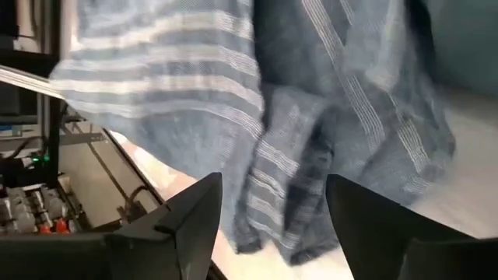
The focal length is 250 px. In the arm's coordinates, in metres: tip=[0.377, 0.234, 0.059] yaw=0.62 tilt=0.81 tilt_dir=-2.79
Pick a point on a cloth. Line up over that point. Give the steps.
Cloth: at (260, 107)
Spot straight below the gripper: (284, 180)
Error right in the image ~ -0.015 m
Error up in the image ~ 0.033 m
Image right, in the arm's axes = (cos(yaw), sin(yaw)) = (cos(0.62), sin(0.62)) = (0.814, 0.581)
Image up, in the arm's axes = (-sin(yaw), cos(yaw)) = (-0.581, 0.814)
Move = error right * image right + error up * image up = -0.015 * (0.814, 0.581) + 0.033 * (-0.581, 0.814) = (-0.031, 0.018) m
Goal = tip + move = (0.377, 0.234) + (-0.031, 0.018) = (0.346, 0.252) m
Length of the move = sqrt((-0.031)**2 + 0.018**2) = 0.036 m
Already lined up (within 0.02 m)? 0.036 >= 0.02, so no
